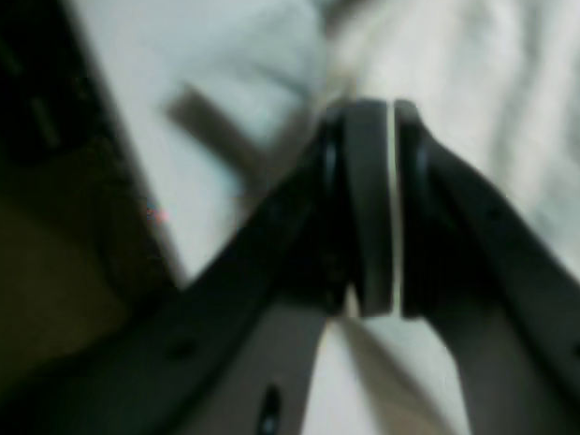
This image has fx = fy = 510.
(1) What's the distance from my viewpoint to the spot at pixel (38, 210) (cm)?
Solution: 97.7
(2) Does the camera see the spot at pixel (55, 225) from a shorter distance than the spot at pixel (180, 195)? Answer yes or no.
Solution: No.
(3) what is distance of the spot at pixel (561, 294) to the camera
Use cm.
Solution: 6.2
